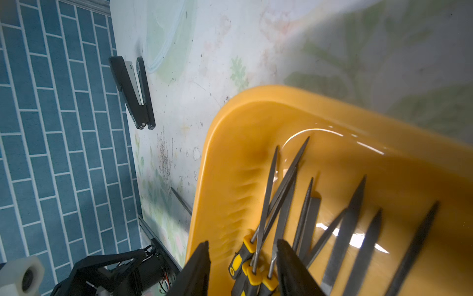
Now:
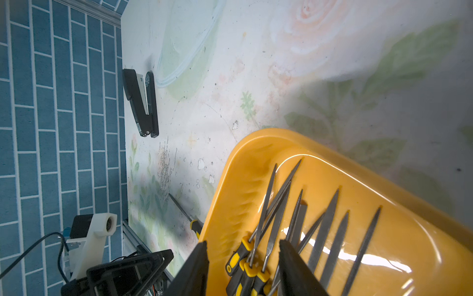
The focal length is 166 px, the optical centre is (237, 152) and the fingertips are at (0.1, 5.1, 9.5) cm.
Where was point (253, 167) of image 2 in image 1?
[246, 151]
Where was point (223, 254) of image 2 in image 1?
[225, 254]
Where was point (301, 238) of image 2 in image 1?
[314, 240]
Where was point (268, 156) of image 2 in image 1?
[265, 136]
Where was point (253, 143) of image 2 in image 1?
[235, 114]
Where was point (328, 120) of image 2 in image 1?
[346, 74]
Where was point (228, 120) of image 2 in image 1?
[218, 98]
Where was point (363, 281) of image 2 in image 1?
out of view
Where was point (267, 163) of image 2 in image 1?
[265, 145]
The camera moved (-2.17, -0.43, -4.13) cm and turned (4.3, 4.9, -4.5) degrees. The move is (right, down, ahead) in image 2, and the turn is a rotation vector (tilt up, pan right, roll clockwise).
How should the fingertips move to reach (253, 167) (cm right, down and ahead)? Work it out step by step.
Match in image 1: (246, 151)
Lens distortion: small
Without the rotation = (246, 151) rotated by (-4.3, -4.9, 4.5) degrees = (231, 164)
Shift in x = 231 − 253 = -22 px
Pixels from centre = 231 − 237 = -6 px
Depth = (focal length × move right − pixels from centre × move ahead) ÷ shift = (166 × (-2.17) − (-6) × (-4.13)) ÷ (-22) = (-360.22 − 24.78) ÷ (-22) = -385 ÷ (-22) = 17.5 cm
Right of the camera ≈ 1.7 cm
Down from the camera ≈ 1.4 cm
From the fingertips = (right, down, depth) − fingertips = (1.7, 1.4, 17.5) − (0.1, 5.1, 9.5) = (1.6, -3.7, 8.0) cm
Between the fingers? no
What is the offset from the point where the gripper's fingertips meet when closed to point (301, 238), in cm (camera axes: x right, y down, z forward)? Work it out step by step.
Match in image 1: (314, 240)
Lens distortion: small
Without the rotation = (314, 240) rotated by (-4.3, -4.9, 4.5) degrees = (293, 259)
Shift in y = 259 − 238 = 21 px
Pixels from centre = 259 − 152 = 107 px
Depth = (focal length × move down − pixels from centre × move ahead) ÷ shift = (166 × (-0.43) − 107 × (-4.13)) ÷ 21 = (-71.38 − (-441.91)) ÷ 21 = 370.53 ÷ 21 = 17.6 cm
Right of the camera ≈ 6.7 cm
Down from the camera ≈ 8.5 cm
From the fingertips = (right, down, depth) − fingertips = (6.7, 8.5, 17.6) − (0.1, 5.1, 9.5) = (6.6, 3.4, 8.1) cm
Between the fingers? no
